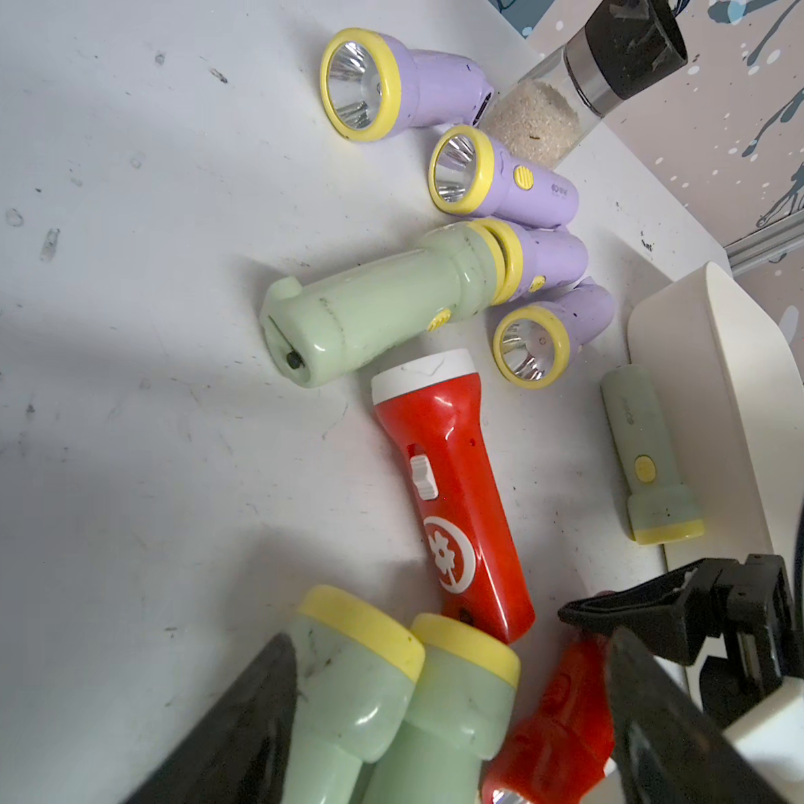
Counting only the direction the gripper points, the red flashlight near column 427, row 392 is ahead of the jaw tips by 9.9 centimetres.
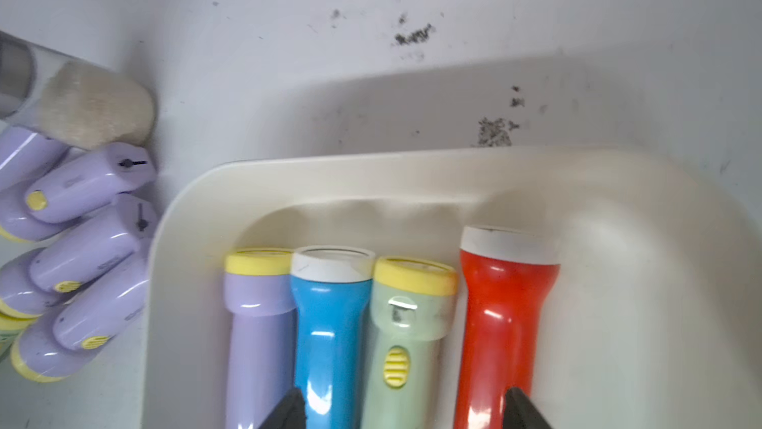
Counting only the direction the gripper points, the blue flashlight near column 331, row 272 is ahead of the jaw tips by 8.0 centimetres.
